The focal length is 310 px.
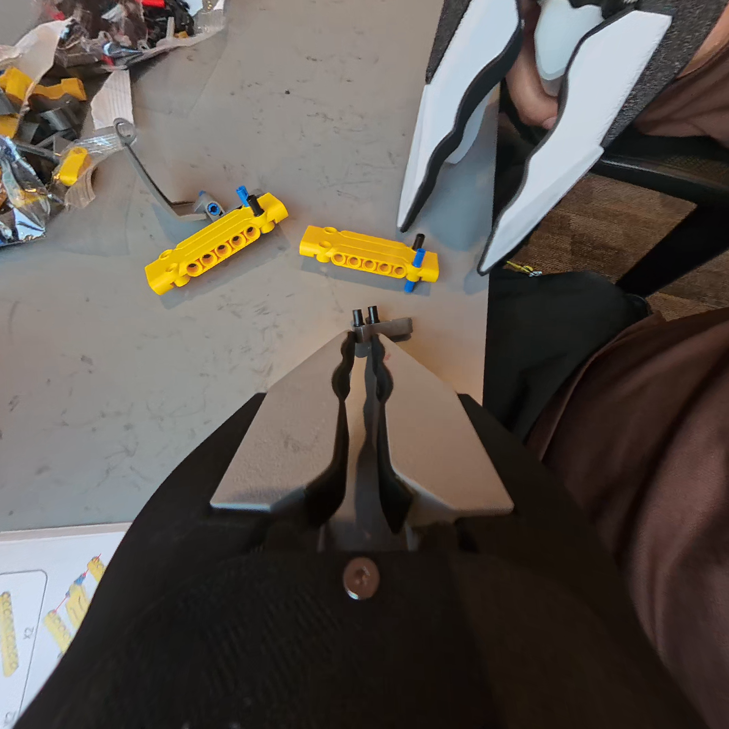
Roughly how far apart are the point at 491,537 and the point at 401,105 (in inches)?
10.22

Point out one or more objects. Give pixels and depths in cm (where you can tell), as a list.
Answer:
- small dark grey angled beam [388, 326]
- instruction booklet [35, 591]: 11.6 cm

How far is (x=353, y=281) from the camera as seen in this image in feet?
0.555

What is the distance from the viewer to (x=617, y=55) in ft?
0.378

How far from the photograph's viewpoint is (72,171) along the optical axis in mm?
155

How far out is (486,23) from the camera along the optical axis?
0.131 metres

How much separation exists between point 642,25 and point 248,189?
182 mm

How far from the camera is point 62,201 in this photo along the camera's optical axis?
0.510ft

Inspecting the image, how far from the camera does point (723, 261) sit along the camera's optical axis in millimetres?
1115

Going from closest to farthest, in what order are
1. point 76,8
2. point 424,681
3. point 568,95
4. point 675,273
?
1. point 424,681
2. point 568,95
3. point 76,8
4. point 675,273

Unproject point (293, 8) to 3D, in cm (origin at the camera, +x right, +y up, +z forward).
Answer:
(-5.2, 25.9, 22.3)

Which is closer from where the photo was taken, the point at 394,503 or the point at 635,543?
the point at 394,503

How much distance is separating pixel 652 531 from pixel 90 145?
0.363 meters

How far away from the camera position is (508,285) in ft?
0.925

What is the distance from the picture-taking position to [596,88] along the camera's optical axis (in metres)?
0.120

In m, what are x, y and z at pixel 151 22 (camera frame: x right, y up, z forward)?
(-0.133, 0.214, 0.191)

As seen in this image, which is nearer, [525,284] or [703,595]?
[703,595]

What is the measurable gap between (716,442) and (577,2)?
210 mm
